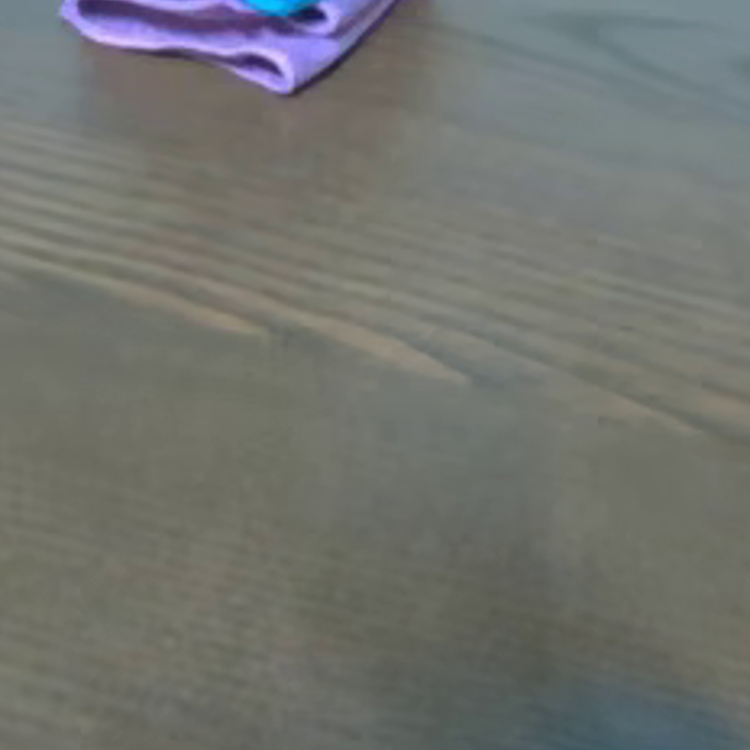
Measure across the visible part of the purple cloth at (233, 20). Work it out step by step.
Real span ~ 12.4 cm
Endpoints: (76, 26), (383, 15)
Span in pixels = sqrt((383 - 76)**2 + (26 - 15)**2) = 307 px
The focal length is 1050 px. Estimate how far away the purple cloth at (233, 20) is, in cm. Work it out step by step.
Depth = focal length * real span / span in pixels = 1050 * 12.4 / 307 = 42.4 cm
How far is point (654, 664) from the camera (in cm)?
26.4
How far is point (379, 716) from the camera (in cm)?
24.3
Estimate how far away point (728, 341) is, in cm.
35.3
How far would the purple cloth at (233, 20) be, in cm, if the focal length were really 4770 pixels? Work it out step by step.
Depth = focal length * real span / span in pixels = 4770 * 12.4 / 307 = 192.7 cm
